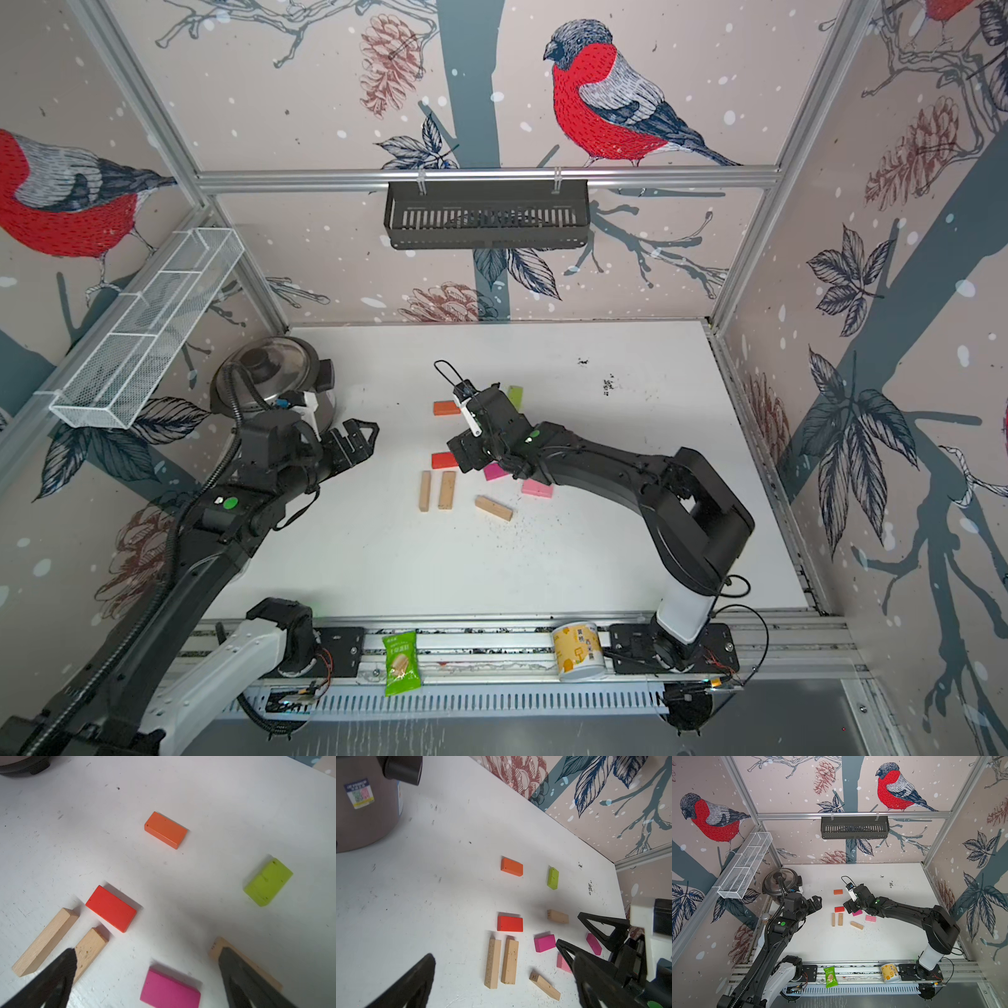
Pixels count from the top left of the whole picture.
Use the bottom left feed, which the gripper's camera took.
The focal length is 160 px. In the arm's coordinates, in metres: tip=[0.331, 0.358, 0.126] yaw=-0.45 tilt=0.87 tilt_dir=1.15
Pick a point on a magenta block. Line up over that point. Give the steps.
Magenta block: at (170, 990)
Going straight down, the gripper lands at: (152, 947)
Gap right in the picture ~ 0.020 m
Gap up in the picture ~ -0.039 m
Picture right, in the arm's axes = (cos(yaw), sin(yaw)) = (cos(-0.45), sin(-0.45)) = (0.900, -0.435)
Picture up, in the arm's axes = (-sin(yaw), cos(yaw)) = (0.435, 0.900)
Move = gap right * picture right + gap up * picture up = 0.020 * (0.900, -0.435) + (-0.039) * (0.435, 0.900) = (0.001, -0.044) m
Target = tip + move = (0.331, 0.358) + (0.001, -0.044) = (0.332, 0.314) m
Distance to move = sqrt(0.001**2 + (-0.044)**2) = 0.044 m
Already lined up (within 0.02 m)? 0.044 >= 0.02, so no
